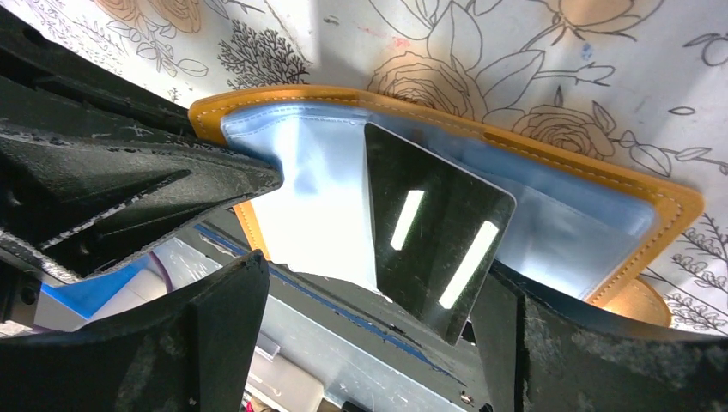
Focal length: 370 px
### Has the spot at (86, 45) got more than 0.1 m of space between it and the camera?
yes

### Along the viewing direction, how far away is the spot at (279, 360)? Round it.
roughly 0.58 m

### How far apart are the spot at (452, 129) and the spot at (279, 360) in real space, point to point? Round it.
roughly 0.56 m

